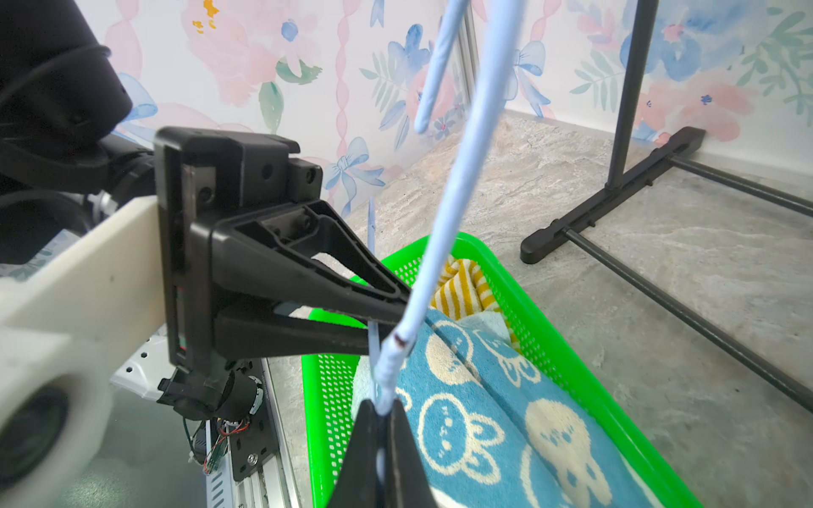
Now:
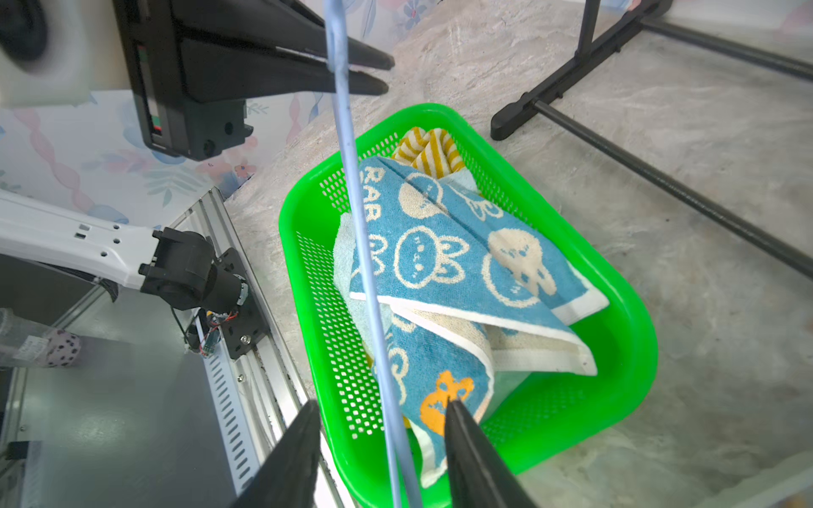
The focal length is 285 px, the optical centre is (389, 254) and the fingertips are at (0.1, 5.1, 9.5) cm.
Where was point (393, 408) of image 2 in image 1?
out of view
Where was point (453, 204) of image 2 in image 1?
[485, 366]
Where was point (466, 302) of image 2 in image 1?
out of view
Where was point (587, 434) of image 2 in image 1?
out of view
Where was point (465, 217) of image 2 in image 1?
[499, 385]
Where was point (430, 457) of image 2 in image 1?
out of view
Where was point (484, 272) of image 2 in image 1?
[523, 476]
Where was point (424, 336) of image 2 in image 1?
out of view
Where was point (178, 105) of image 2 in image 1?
[205, 353]
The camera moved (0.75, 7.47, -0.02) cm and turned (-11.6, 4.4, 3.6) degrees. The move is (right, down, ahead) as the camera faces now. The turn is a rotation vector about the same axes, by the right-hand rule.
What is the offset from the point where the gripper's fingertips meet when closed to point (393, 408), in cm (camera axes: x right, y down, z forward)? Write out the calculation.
In image 1: out of view, so can't triangulate
Depth by eye ≈ 10.6 cm
Right of the camera ≈ 0.2 cm
Down from the camera ≈ 5.3 cm
From the fingertips = (right, down, depth) − fingertips = (0.2, 5.3, 10.6) − (0.1, 5.1, 9.5) = (0.1, 0.2, 1.1) cm
Between the fingers? maybe
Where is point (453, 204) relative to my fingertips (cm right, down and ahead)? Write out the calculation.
In image 1: (485, 366)
Lens distortion: small, but non-square pixels can throw off triangulation
Depth by eye ≈ 25.8 cm
Right of the camera ≈ 5.8 cm
Down from the camera ≈ -4.2 cm
From the fingertips = (right, down, depth) − fingertips = (5.8, -4.2, 25.8) − (0.1, 5.1, 9.5) = (5.7, -9.3, 16.3) cm
Between the fingers? no
